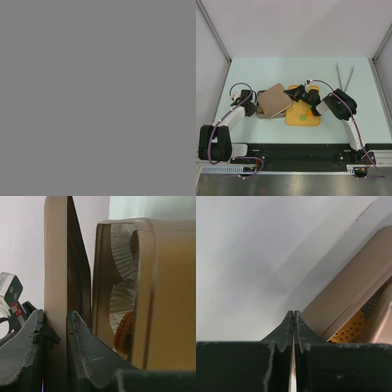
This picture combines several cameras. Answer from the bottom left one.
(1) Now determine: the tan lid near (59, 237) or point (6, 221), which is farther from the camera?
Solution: point (6, 221)
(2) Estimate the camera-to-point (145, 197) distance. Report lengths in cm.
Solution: 33.7
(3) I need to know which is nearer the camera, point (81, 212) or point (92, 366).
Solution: point (92, 366)
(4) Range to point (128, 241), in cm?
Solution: 28.9
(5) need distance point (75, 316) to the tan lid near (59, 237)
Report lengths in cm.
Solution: 4.0
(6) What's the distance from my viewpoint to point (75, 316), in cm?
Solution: 13.2
